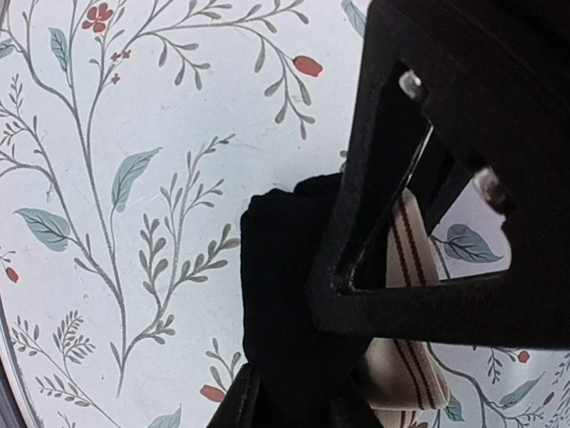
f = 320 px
Is the spot at (263, 371) more distant from the camera than 2 inches? (Y/N)

Y.

How far back from the lens is the black underwear seen at (280, 268)? Use inches.

4.0

how far apart the spot at (263, 371) and the black underwear seen at (280, 268)
Use inches.

1.3

